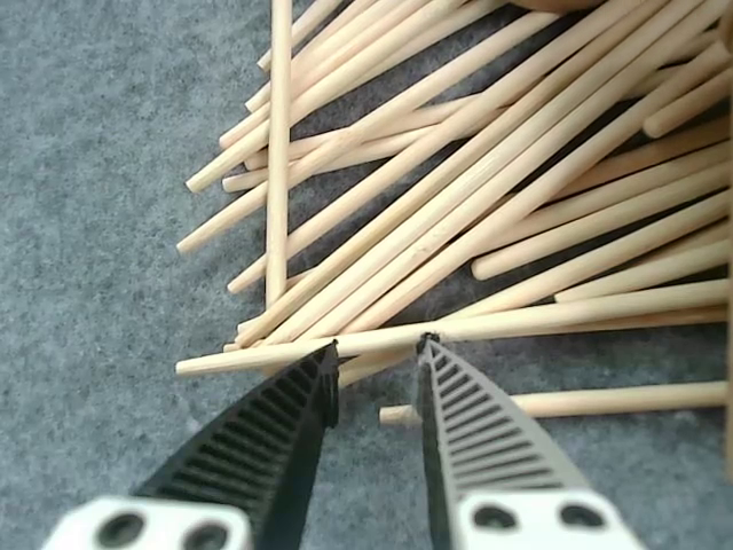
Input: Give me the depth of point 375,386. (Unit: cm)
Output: 14.1cm
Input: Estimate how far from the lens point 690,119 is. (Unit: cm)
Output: 13.0cm
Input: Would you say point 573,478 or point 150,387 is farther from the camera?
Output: point 150,387
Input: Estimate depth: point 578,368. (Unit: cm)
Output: 13.2cm
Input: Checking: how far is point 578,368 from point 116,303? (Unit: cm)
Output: 13.3cm
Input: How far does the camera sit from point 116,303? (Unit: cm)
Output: 15.9cm
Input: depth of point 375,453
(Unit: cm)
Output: 13.9cm
